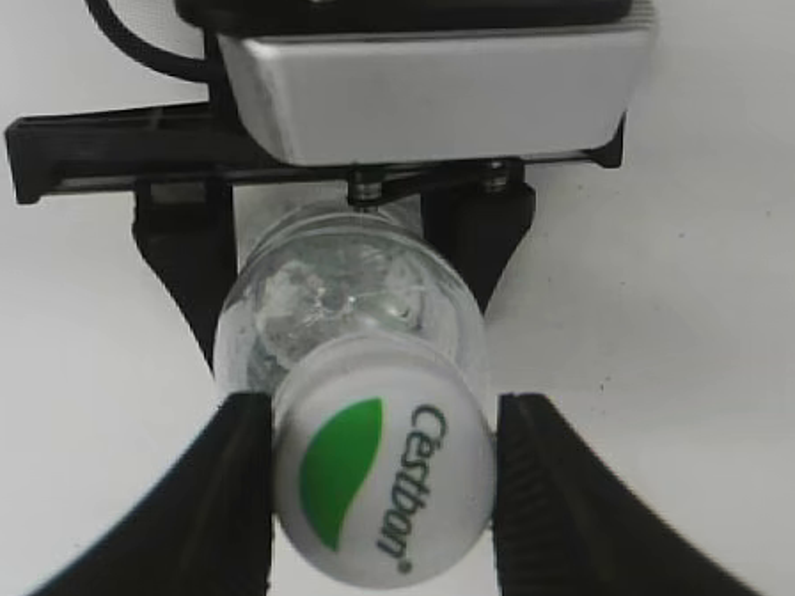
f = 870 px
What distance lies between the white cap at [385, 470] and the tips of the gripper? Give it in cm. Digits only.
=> 1.1
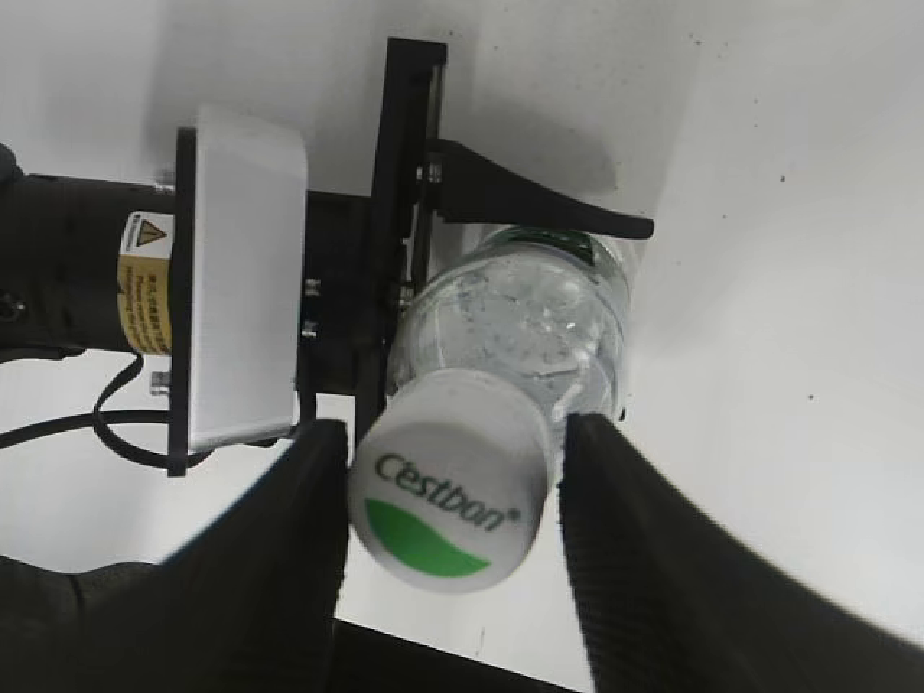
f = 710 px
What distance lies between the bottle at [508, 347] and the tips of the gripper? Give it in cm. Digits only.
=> 3.4
